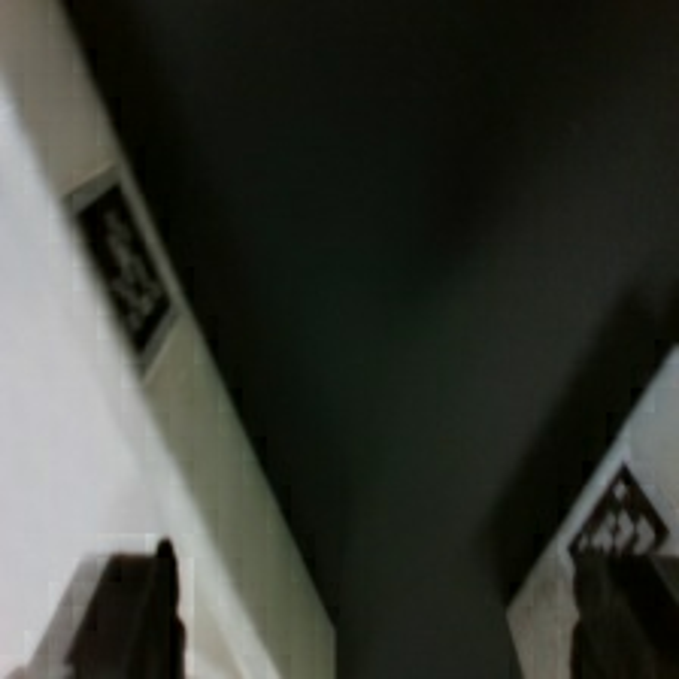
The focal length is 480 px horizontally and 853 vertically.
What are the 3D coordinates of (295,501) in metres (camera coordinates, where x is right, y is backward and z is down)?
(-0.014, -0.136, 0.027)

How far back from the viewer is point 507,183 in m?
0.120

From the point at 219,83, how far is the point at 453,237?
0.061 meters

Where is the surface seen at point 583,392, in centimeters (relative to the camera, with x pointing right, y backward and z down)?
(6.5, -13.1, 0.9)

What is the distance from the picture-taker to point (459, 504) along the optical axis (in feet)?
0.451

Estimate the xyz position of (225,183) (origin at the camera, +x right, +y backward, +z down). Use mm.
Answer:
(-29, -119, -21)

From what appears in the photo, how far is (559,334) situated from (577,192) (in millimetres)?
21

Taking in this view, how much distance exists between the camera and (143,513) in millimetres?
133

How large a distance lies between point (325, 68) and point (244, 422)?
5.7 cm

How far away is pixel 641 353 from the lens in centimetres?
13.0

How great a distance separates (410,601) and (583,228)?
0.248 ft

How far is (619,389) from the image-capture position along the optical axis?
132mm

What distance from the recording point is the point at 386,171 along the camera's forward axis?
119 mm

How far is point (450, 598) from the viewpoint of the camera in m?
0.144

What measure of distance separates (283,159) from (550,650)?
10.4cm

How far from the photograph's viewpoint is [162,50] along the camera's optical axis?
4.42 inches

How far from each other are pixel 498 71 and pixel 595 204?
3.2 centimetres

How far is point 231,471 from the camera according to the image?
12.5 cm
